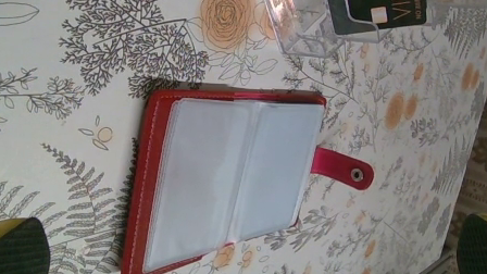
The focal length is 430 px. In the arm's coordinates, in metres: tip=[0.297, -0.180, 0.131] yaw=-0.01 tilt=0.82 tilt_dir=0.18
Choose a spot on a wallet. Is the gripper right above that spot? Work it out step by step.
Wallet: at (226, 161)
Spot straight below the gripper: (41, 107)
Offset right in the picture ≈ 0.094 m
Offset up in the picture ≈ -0.059 m
Picture right, in the arm's axes = (cos(yaw), sin(yaw)) = (cos(-0.01), sin(-0.01)) = (1.000, -0.010)
Picture up, in the arm's axes = (-sin(yaw), cos(yaw)) = (0.010, 1.000)
Move = offset right × picture right + offset up × picture up = 0.094 × (1.000, -0.010) + (-0.059) × (0.010, 1.000) = (0.093, -0.060) m
New position = tip + move = (0.297, -0.180) + (0.093, -0.060) = (0.390, -0.240) m
Distance to move = √(0.093² + (-0.060)²) = 0.111 m
Lined up (within 0.02 m)? 0.111 ≥ 0.02, so no
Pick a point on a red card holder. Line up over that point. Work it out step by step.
Red card holder: at (342, 167)
Spot straight below the gripper: (41, 107)
Offset right in the picture ≈ 0.199 m
Offset up in the picture ≈ -0.101 m
Picture right, in the arm's axes = (cos(yaw), sin(yaw)) = (cos(-0.01), sin(-0.01)) = (1.000, -0.010)
Picture up, in the arm's axes = (-sin(yaw), cos(yaw)) = (0.010, 1.000)
Move = offset right × picture right + offset up × picture up = 0.199 × (1.000, -0.010) + (-0.101) × (0.010, 1.000) = (0.198, -0.103) m
New position = tip + move = (0.297, -0.180) + (0.198, -0.103) = (0.495, -0.283) m
Distance to move = √(0.198² + (-0.103)²) = 0.223 m
Lined up to begin with (within 0.02 m)? 0.223 ≥ 0.02, so no
